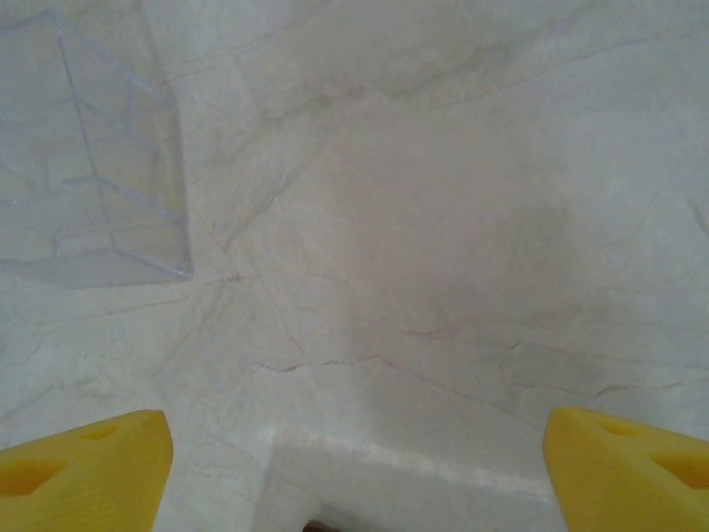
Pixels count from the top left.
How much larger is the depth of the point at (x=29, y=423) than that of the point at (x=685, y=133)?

148 mm.

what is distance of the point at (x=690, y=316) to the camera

154 mm.

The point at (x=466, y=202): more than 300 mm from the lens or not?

No.

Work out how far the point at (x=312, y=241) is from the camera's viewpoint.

208 mm.

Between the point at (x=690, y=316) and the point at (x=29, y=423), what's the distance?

384 mm.

